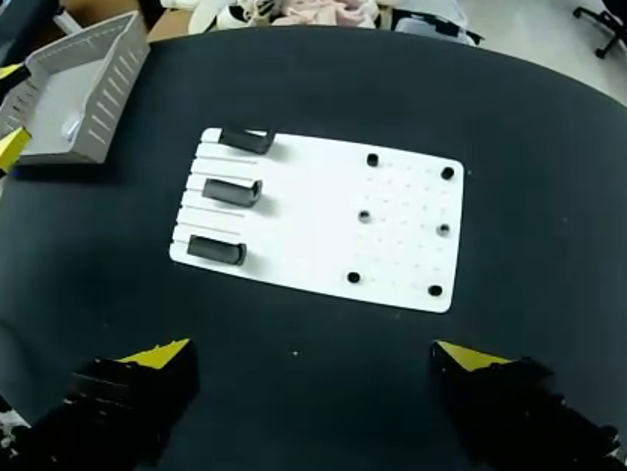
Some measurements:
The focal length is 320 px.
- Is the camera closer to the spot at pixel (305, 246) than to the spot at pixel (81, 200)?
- Yes.
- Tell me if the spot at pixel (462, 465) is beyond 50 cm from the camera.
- No.
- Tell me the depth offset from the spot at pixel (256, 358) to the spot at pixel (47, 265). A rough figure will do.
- By about 5 cm.
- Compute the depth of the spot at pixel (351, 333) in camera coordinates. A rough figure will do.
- Around 30 cm.
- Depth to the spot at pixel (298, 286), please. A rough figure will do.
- 31 cm or so.
